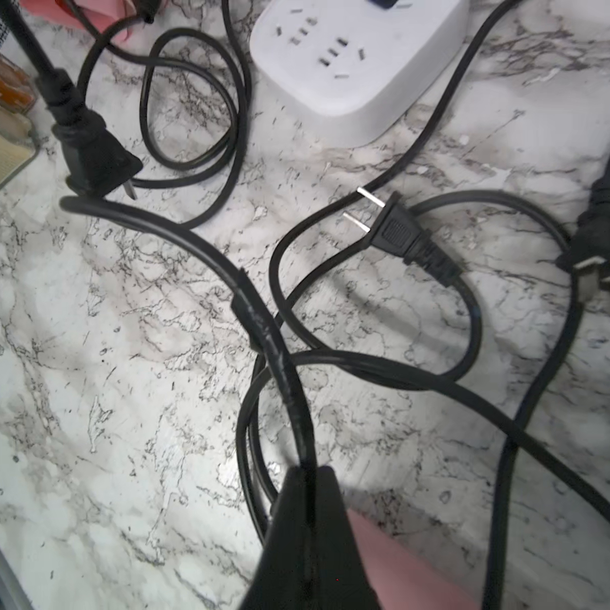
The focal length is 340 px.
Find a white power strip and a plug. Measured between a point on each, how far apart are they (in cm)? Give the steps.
White power strip: at (349, 58), depth ≈ 17.1 cm
Plug: at (396, 234), depth ≈ 15.5 cm
Gap across the image ≈ 8.7 cm
Depth gap = 17.1 − 15.5 = 1.6 cm
Distance = √(gap across the image² + depth gap²) = √(8.7² + 1.6²) = 8.8 cm
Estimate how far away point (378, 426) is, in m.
0.16
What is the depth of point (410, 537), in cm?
14.6
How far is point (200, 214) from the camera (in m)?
0.23
